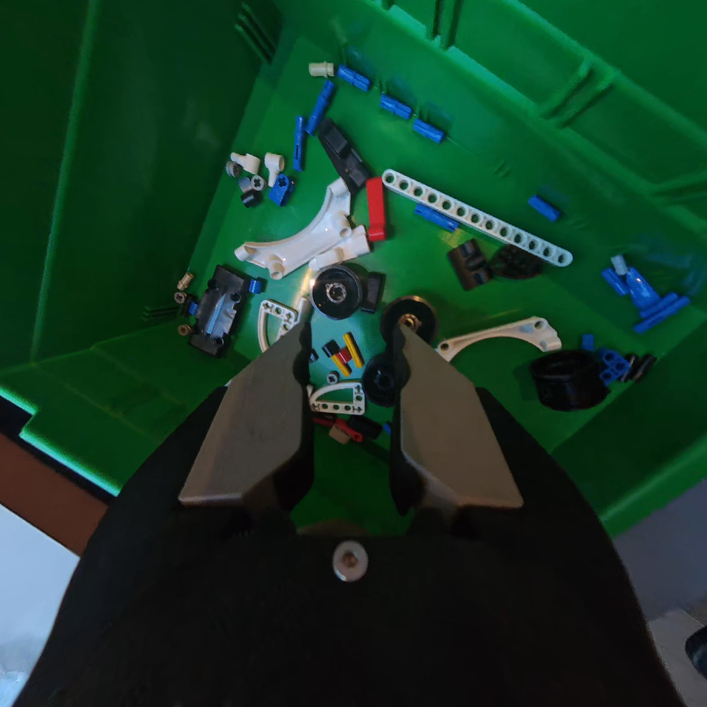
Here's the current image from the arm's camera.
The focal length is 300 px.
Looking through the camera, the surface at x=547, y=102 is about 9.5 cm away.
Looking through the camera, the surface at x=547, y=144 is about 11.1 cm away.
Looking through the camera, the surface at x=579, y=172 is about 11.4 cm away.
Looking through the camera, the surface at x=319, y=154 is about 15.9 cm away.
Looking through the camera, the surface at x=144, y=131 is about 12.3 cm away.
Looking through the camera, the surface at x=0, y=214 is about 10.2 cm away.
